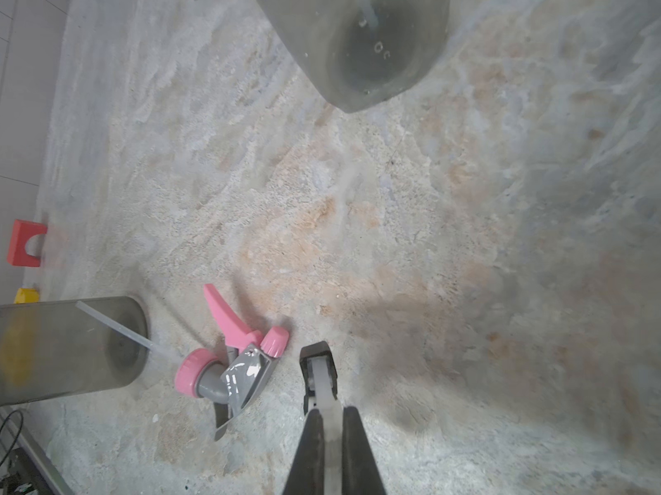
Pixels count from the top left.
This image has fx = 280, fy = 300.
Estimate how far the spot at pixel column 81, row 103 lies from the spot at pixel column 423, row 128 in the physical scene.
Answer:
19.9 in
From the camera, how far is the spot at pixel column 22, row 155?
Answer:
20.1 in
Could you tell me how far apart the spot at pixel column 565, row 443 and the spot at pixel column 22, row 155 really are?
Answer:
31.5 in
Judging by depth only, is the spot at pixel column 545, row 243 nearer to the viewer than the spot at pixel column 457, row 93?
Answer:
yes
